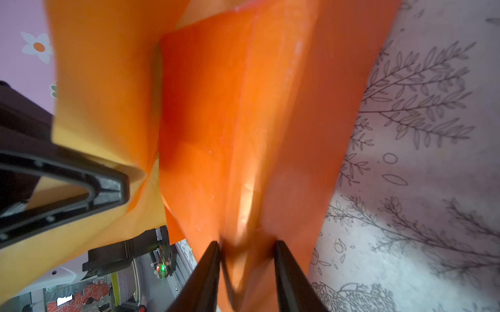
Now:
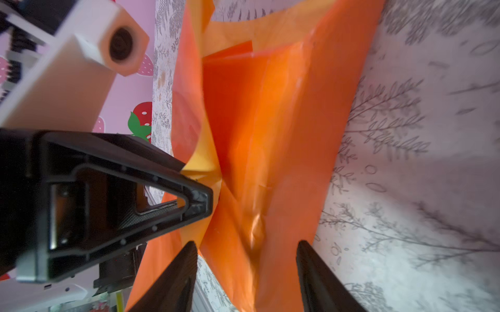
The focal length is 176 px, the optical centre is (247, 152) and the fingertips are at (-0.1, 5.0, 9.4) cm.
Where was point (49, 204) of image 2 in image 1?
out of view
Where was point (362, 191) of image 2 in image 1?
[377, 183]
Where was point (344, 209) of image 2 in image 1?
[353, 202]
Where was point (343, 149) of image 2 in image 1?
[357, 133]
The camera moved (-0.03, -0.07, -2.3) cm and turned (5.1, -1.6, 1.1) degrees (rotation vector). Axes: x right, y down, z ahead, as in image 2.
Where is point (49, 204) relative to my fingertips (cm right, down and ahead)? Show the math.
In image 1: out of view, so can't triangulate
Estimated depth ≈ 7.7 cm
Right of the camera = (x − centre x) × depth ÷ focal length = (49 − 247) × 7.7 ÷ 176 = -8.7 cm
Down from the camera = (y − centre y) × depth ÷ focal length = (204 − 152) × 7.7 ÷ 176 = 2.3 cm
Offset = (right, down, depth) − fingertips = (-8.7, 2.3, 7.7) − (-0.1, 5.0, 9.4) = (-8.6, -2.7, -1.7) cm
Between the fingers? no
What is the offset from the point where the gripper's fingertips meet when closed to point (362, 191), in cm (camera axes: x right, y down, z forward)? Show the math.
In image 1: (377, 183)
Lens distortion: small
With the camera's turn undone = (377, 183) rotated by (-5.1, 1.6, -1.1) degrees = (388, 198)
Parallax in x = 388 − 362 = 26 px
Pixels from centre = 388 − 247 = 141 px
Depth = (focal length × move right − pixels from centre × move ahead) ÷ parallax = (176 × (-0.03) − 141 × (-2.3)) ÷ 26 = (-5.28 − (-324.3)) ÷ 26 = 319.02 ÷ 26 = 12.3 cm
Right of the camera = (x − centre x) × depth ÷ focal length = (362 − 247) × 12.3 ÷ 176 = 8.0 cm
Down from the camera = (y − centre y) × depth ÷ focal length = (191 − 152) × 12.3 ÷ 176 = 2.7 cm
Offset = (right, down, depth) − fingertips = (8.0, 2.7, 12.3) − (-0.1, 5.0, 9.4) = (8.1, -2.3, 2.9) cm
Between the fingers? no
